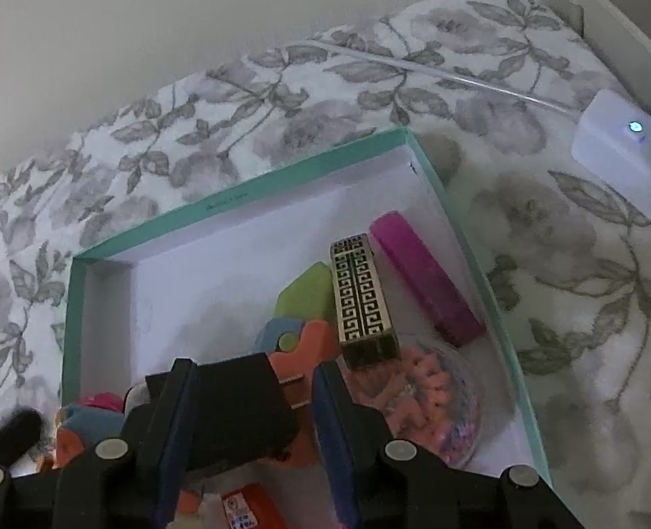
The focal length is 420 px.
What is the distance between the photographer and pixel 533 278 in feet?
0.644

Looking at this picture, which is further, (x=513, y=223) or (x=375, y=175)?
(x=375, y=175)

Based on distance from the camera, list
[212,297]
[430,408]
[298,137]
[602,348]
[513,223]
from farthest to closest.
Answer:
[298,137]
[212,297]
[513,223]
[602,348]
[430,408]

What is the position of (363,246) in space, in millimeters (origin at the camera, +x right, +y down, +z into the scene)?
(19, -9, 203)

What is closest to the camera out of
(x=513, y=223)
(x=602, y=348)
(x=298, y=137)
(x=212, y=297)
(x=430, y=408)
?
(x=430, y=408)

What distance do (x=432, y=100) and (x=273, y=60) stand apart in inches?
5.80

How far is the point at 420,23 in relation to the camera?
0.308 m

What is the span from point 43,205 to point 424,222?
338 millimetres

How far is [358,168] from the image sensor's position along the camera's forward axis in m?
0.237

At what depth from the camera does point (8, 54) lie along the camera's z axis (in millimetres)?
287

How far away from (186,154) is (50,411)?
216 millimetres

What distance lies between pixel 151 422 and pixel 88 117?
401 mm

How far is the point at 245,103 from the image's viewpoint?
31.1 centimetres

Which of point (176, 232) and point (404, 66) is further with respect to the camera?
point (404, 66)

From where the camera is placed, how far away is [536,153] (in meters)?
0.227

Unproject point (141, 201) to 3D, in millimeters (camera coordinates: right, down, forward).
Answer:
(-137, -48, 289)

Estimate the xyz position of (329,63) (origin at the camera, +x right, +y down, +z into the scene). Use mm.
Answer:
(8, -159, 307)

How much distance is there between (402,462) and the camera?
0.074 m

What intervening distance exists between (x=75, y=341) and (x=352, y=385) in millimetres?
172

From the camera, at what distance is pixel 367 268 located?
185mm

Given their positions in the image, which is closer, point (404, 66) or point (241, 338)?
point (241, 338)

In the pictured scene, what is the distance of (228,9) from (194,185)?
174 millimetres

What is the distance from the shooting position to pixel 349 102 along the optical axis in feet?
0.923
